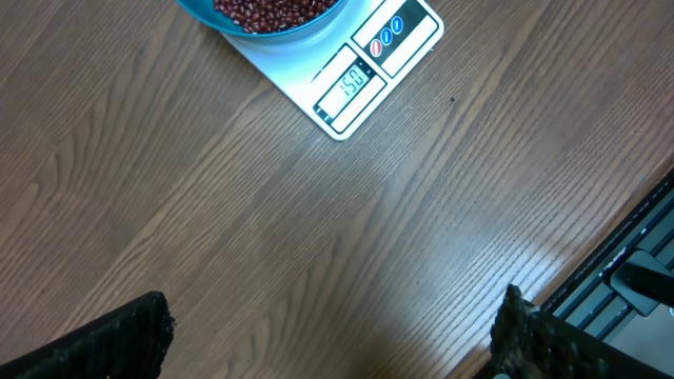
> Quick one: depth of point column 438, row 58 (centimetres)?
It's roughly 34.1 cm from the lens.
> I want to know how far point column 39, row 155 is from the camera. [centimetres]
That's 36.2 cm.
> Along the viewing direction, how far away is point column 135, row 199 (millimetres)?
Roughly 360 mm.
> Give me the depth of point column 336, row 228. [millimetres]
It's roughly 354 mm from the lens.
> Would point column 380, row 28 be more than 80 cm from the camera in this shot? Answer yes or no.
no
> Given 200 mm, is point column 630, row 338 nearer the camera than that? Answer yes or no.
no
